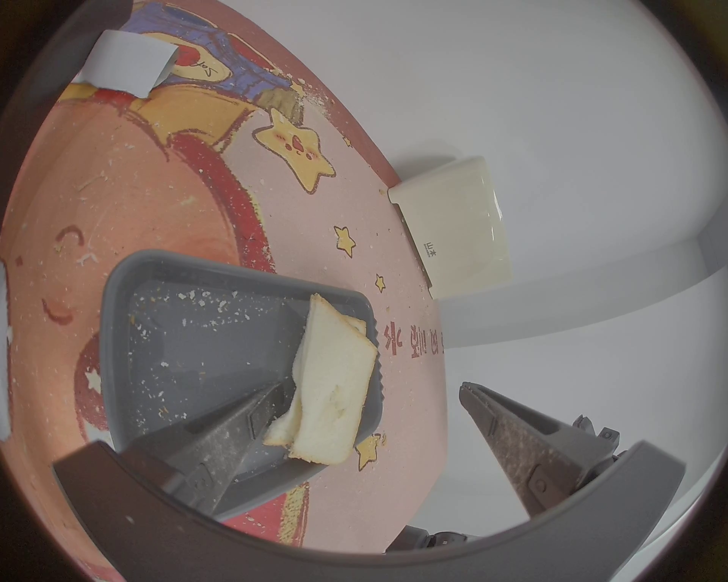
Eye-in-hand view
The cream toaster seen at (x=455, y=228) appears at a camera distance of 29 cm.
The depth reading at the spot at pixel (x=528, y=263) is 75 cm.
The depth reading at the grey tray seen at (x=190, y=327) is 6 cm.
